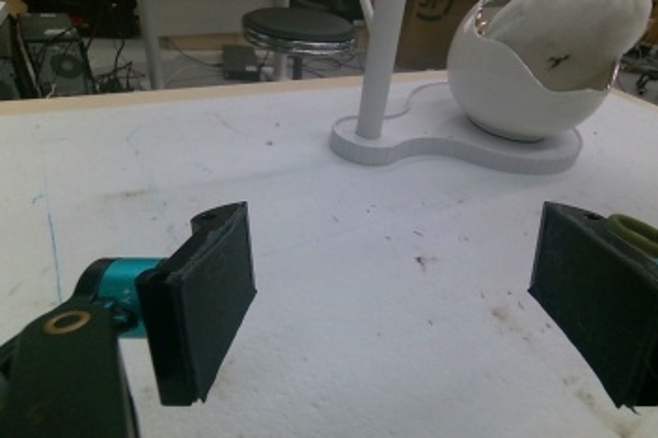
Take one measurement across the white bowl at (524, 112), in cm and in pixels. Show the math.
Physical size: about 12.1 cm
Edge pixels: (450, 55), (590, 113)
Size in the image = sqrt((590 - 450)^2 + (113 - 55)^2) = 152 px
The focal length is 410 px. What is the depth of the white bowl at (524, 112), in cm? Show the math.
Depth = focal length * physical size / size in the image = 410 * 12.1 / 152 = 32.6 cm
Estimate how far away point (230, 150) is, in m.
0.302
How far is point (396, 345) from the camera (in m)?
0.187
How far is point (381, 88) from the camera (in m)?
0.298
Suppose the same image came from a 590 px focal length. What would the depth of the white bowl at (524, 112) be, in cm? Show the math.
Depth = focal length * physical size / size in the image = 590 * 12.1 / 152 = 47.0 cm
